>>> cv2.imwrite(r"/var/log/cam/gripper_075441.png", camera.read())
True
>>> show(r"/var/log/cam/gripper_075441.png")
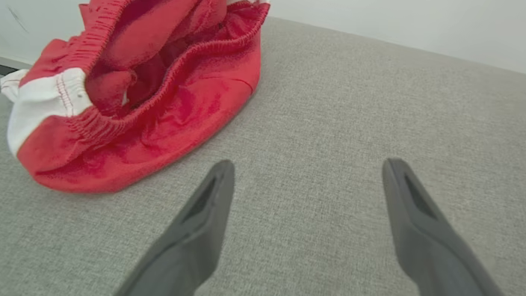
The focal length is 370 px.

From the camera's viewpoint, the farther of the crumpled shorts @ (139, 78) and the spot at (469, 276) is the crumpled shorts @ (139, 78).
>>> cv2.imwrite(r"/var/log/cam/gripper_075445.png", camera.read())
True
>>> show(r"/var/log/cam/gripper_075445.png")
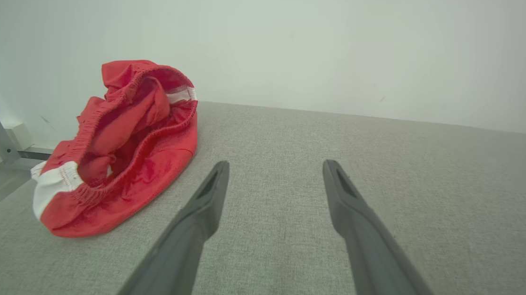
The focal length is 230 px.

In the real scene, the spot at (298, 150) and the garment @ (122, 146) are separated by 8.4 inches, point to point.
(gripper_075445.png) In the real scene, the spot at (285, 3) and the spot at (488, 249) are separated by 22.7 inches, point to point.
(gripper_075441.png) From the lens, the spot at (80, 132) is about 8.0 inches away.
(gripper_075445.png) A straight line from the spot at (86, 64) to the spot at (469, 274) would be 35.0 inches long.
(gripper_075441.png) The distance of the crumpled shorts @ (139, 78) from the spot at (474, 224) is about 9.3 inches.
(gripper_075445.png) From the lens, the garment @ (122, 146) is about 10.0 inches away.
